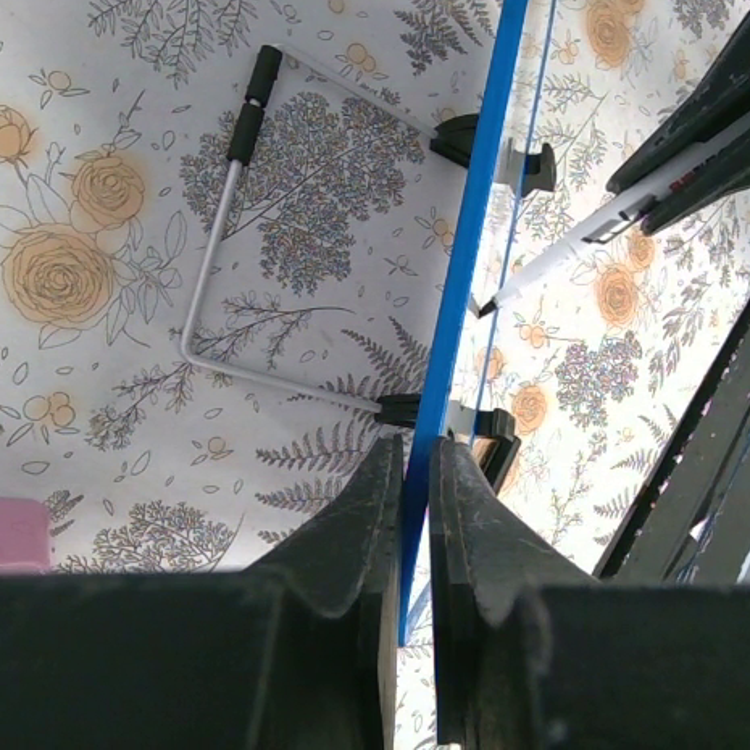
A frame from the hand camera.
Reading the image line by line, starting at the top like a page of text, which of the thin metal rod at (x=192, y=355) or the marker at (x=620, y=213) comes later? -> The thin metal rod.
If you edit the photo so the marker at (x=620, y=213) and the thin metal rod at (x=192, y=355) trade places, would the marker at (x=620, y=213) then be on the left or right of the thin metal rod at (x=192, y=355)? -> Left.
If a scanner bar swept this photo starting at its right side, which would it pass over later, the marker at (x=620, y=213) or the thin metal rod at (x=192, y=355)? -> The thin metal rod.
